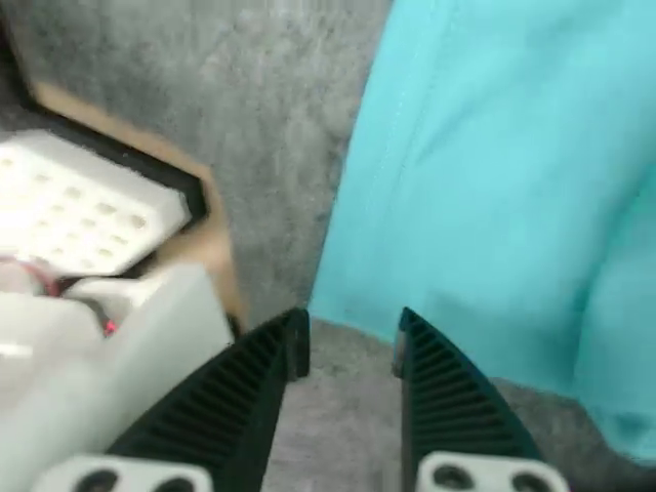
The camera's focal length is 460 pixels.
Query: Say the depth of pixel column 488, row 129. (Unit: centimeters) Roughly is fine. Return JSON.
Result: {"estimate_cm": 12}
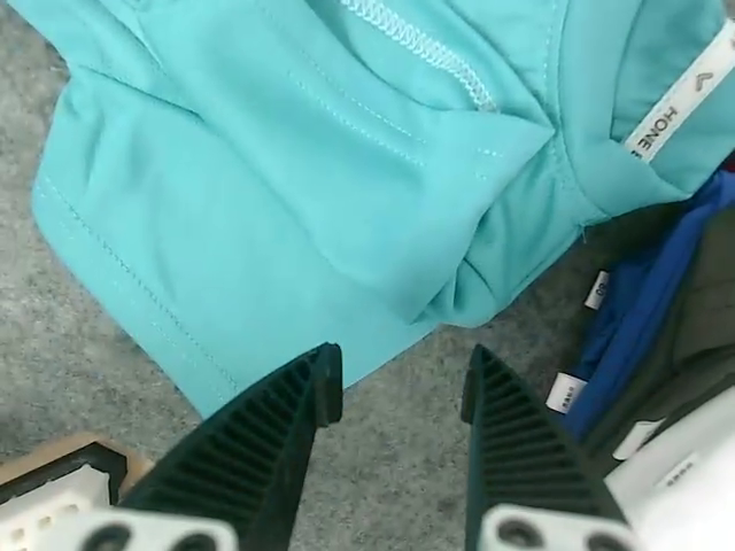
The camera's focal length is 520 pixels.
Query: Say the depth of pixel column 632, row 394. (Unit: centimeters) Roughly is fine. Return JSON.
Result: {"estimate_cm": 16}
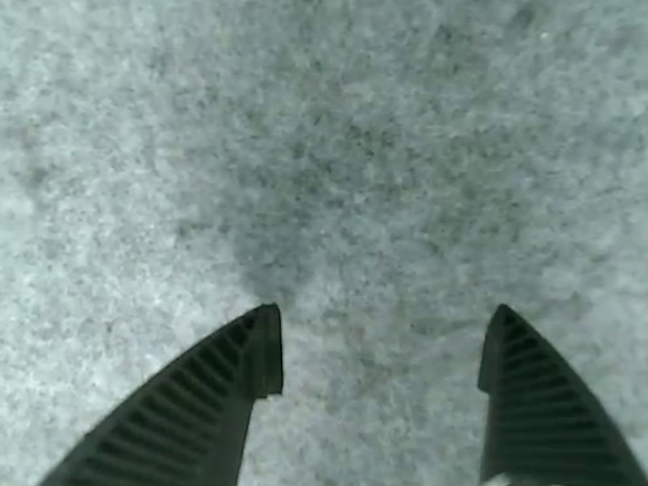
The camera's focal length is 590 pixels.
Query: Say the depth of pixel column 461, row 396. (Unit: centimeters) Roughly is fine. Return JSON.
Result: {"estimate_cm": 14}
